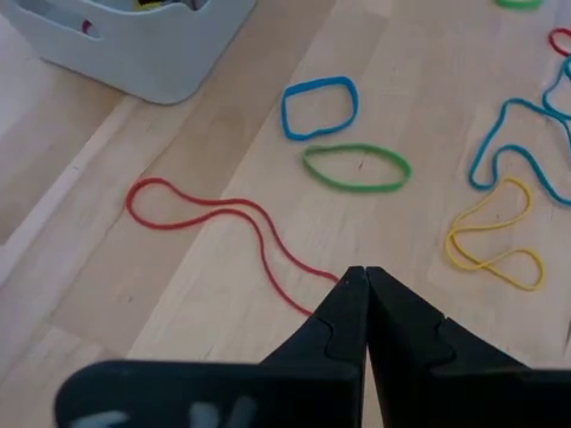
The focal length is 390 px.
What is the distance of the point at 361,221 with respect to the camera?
246 mm

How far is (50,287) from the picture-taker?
0.723 feet

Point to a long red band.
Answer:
[206,216]

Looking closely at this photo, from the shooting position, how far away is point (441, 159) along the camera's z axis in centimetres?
26.9

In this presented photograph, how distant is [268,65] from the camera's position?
0.293m

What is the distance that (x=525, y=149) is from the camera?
0.277m

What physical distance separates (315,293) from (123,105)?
18.1cm

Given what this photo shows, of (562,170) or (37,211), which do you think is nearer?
(37,211)

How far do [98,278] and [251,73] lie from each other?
6.87 inches

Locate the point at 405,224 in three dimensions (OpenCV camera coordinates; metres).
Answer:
(0.079, 0.007, 0.248)

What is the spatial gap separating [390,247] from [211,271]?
4.37 inches

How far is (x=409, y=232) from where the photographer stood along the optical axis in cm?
24.5

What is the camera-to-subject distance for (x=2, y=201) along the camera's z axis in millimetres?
239

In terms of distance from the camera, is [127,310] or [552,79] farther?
[552,79]

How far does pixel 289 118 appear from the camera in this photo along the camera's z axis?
275 millimetres

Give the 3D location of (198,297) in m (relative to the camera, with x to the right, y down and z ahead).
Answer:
(-0.049, 0.048, 0.222)

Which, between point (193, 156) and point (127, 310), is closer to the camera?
point (127, 310)

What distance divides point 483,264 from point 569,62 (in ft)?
0.726
